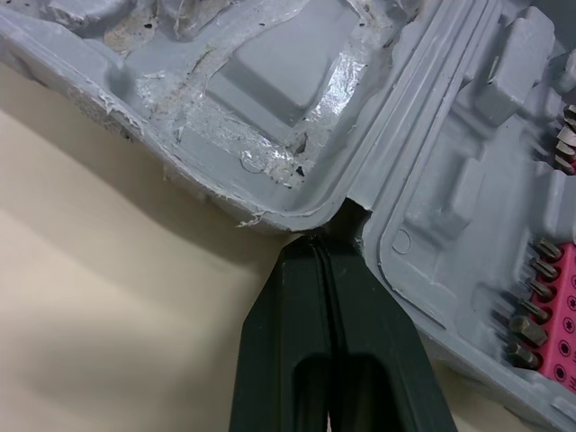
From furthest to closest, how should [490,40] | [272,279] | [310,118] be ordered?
[490,40]
[310,118]
[272,279]

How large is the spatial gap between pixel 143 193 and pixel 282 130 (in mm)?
43

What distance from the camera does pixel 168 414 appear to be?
0.272ft

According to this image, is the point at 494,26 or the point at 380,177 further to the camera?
the point at 494,26

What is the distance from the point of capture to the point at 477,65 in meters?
0.12

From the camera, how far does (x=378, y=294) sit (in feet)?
0.22

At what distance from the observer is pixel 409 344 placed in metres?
0.06

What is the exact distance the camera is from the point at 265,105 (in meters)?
0.10

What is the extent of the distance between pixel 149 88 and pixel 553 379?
136 mm

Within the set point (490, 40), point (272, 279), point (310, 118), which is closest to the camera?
point (272, 279)

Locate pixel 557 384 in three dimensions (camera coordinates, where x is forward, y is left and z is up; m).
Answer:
(0.093, -0.073, -0.044)

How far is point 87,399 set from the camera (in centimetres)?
7.9

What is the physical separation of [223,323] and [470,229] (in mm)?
82

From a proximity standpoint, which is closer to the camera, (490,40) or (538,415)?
(538,415)

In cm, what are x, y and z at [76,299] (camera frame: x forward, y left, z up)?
(8.4, 5.0, -1.9)

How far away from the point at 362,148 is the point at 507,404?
8.0 cm

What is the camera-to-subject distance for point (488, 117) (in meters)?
0.13

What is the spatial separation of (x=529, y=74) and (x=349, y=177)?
9.6 cm

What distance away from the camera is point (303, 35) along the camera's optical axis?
11.2cm

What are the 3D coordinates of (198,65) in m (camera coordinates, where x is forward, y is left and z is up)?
(0.098, 0.024, 0.043)

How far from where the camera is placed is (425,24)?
0.374 ft

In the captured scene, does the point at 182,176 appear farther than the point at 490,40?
No
